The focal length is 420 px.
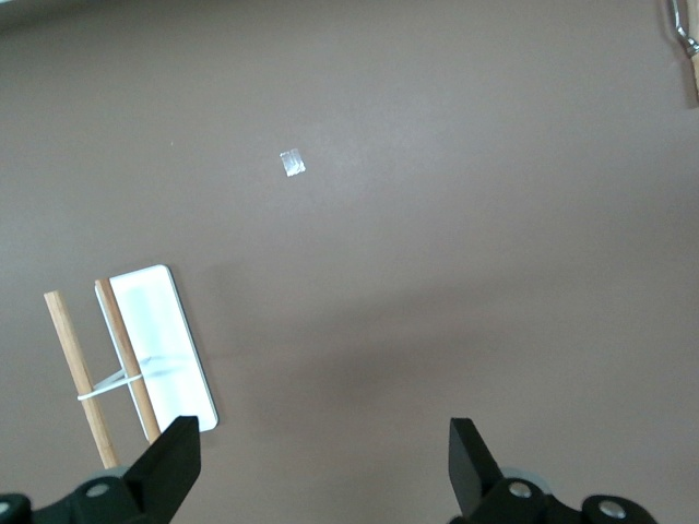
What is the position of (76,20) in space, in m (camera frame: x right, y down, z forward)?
(-0.356, -0.318, 0.541)

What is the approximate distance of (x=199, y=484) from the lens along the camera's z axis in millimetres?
610

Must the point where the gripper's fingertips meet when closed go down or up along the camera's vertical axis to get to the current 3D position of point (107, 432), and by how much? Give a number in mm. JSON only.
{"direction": "down", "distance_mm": 126}

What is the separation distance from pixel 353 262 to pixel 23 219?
0.457 metres

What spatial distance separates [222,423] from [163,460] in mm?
520

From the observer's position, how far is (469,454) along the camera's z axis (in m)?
0.123

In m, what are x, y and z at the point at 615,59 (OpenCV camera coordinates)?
(0.325, -0.257, 0.520)

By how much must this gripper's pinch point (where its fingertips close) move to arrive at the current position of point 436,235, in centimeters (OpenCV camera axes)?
(11.9, -10.3, 39.0)

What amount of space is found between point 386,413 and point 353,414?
45 millimetres

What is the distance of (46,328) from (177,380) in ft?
0.661

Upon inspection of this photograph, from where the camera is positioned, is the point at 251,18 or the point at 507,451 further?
the point at 507,451

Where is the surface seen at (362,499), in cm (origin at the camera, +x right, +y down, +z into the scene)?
(1.3, 33.3, 60.2)

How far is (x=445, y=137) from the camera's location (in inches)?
21.22

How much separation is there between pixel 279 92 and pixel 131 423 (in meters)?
0.505

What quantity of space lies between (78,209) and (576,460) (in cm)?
76.6

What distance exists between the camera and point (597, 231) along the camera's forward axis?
545 millimetres

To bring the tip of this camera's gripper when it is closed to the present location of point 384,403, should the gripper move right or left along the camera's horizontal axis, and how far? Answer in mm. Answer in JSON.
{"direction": "right", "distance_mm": 55}

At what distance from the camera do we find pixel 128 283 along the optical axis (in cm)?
57.3

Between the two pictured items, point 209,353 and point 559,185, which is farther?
point 209,353

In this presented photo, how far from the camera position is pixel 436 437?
0.586 m

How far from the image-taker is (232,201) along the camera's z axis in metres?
0.560

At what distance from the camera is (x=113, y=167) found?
562mm

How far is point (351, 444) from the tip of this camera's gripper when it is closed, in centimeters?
46.8

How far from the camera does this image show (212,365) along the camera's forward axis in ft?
1.929
